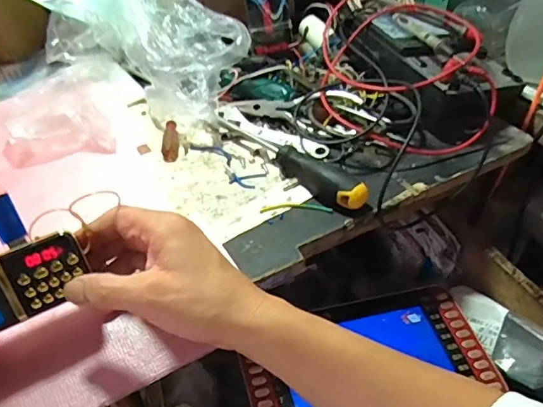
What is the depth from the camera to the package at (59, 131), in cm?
50.1
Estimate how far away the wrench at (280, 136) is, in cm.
50.0
